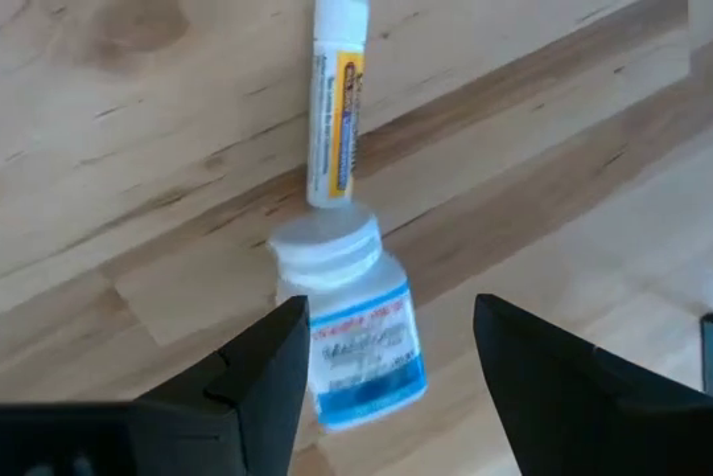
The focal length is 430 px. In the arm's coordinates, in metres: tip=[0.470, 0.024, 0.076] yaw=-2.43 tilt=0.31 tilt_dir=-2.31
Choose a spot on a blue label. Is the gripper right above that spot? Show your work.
Blue label: pixel (349, 329)
Where the gripper would land: (350, 252)
Offset right in the image: about -0.003 m
Offset up in the image: about -0.026 m
Image right, in the arm's axes = (cos(yaw), sin(yaw)) = (cos(-2.43), sin(-2.43)) = (-0.757, -0.653)
Image up, in the arm's axes = (-sin(yaw), cos(yaw)) = (0.653, -0.757)
Move = offset right * image right + offset up * image up = -0.003 * (-0.757, -0.653) + (-0.026) * (0.653, -0.757) = (-0.015, 0.022) m
Goal = tip + move = (0.470, 0.024) + (-0.015, 0.022) = (0.455, 0.046) m
Length of the move = sqrt((-0.015)^2 + 0.022^2) = 0.027 m
Lined up (within 0.02 m)? 0.027 >= 0.02, so no
